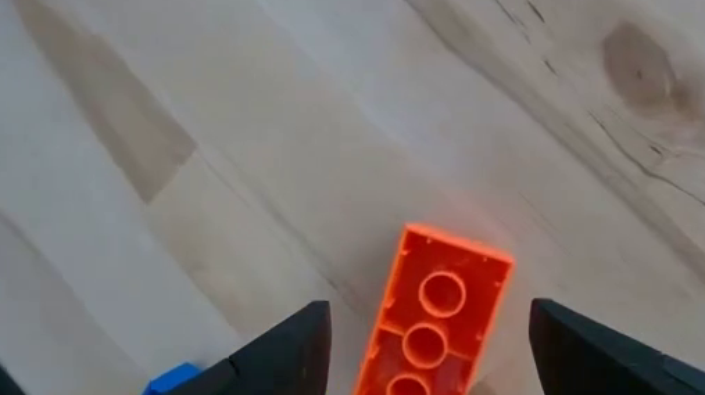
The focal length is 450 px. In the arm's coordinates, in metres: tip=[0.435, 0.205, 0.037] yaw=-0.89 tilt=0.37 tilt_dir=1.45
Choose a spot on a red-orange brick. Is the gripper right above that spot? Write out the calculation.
Red-orange brick: at (429, 338)
Where the gripper would land: (447, 302)
Offset right in the picture ≈ -0.006 m
Offset up in the picture ≈ -0.012 m
Picture right, in the arm's axes = (cos(yaw), sin(yaw)) = (cos(-0.89), sin(-0.89)) = (0.629, -0.777)
Picture up, in the arm's axes = (-sin(yaw), cos(yaw)) = (0.777, 0.629)
Move = offset right × picture right + offset up × picture up = -0.006 × (0.629, -0.777) + (-0.012) × (0.777, 0.629) = (-0.013, -0.003) m
Target = tip + move = (0.435, 0.205) + (-0.013, -0.003) = (0.422, 0.202) m
Length of the move = √((-0.013)² + (-0.003)²) = 0.013 m
Lined up (within 0.02 m)? 0.013 < 0.02, so yes
